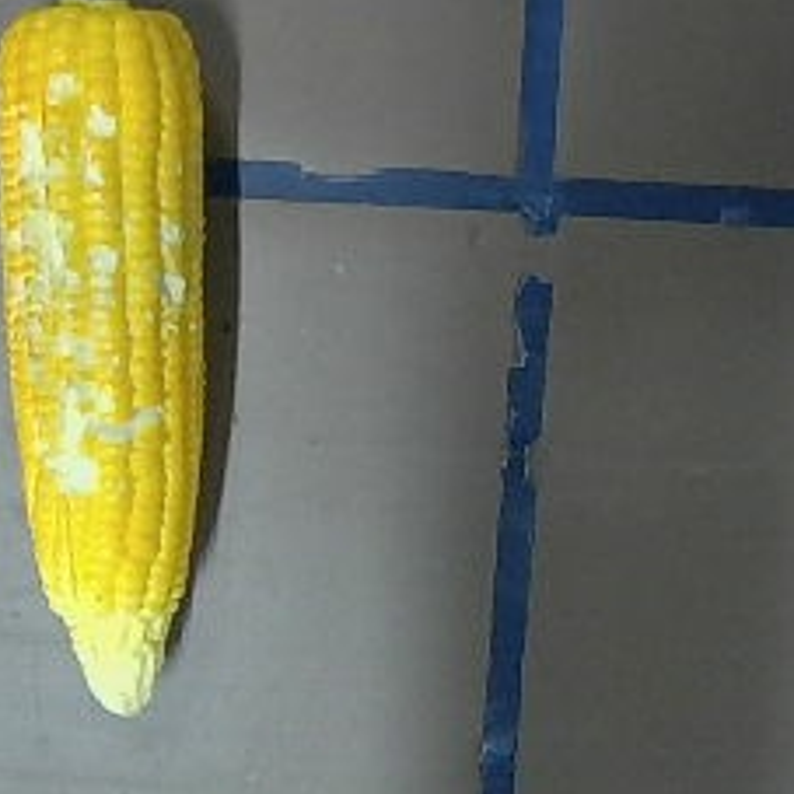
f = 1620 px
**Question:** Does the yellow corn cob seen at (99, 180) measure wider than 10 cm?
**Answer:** No.

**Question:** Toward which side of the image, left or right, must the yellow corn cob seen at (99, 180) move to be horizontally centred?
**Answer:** right

